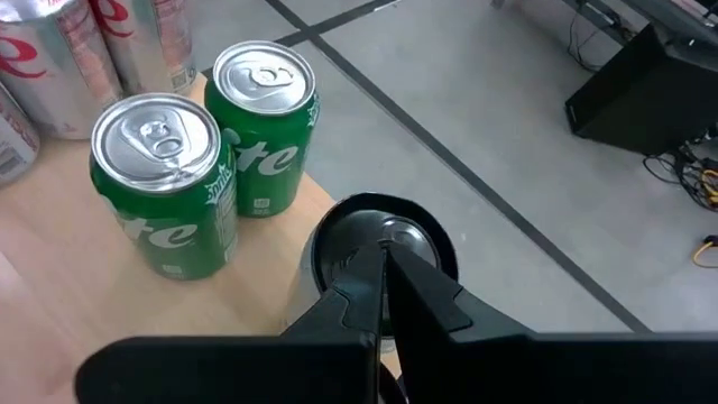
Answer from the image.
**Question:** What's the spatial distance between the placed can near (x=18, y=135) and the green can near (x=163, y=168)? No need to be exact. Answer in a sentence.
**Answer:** As the crow flies, the placed can near (x=18, y=135) to the green can near (x=163, y=168) is 0.16 m.

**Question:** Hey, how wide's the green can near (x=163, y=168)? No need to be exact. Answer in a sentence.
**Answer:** To grasp the green can near (x=163, y=168), the gripper must open about 0.06 m.

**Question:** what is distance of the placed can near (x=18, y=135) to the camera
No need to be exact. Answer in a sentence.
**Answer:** In this image, the depth of the placed can near (x=18, y=135) is roughly 0.24 m.

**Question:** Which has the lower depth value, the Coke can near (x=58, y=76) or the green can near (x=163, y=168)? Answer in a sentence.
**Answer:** When the Coke can near (x=58, y=76) and the green can near (x=163, y=168) are compared by distance to the camera, the closer is the green can.

